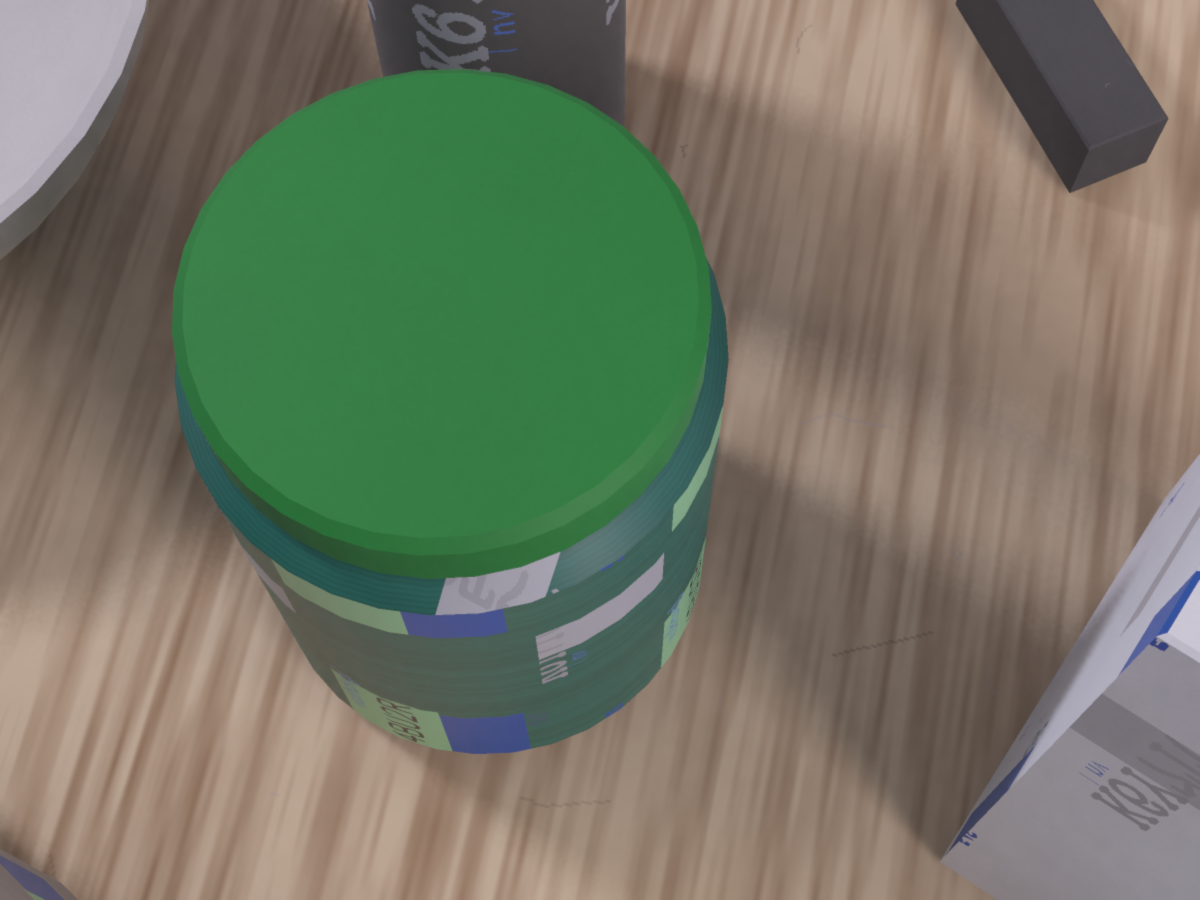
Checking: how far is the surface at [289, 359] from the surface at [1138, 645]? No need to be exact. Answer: 13 centimeters
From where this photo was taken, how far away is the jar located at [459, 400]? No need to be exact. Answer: 28 centimeters
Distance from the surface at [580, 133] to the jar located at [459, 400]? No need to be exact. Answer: 5 centimeters
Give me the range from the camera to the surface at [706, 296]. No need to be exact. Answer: 28 centimeters
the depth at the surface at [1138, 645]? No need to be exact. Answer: 24 centimeters
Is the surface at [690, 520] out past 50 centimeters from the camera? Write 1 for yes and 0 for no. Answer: 0
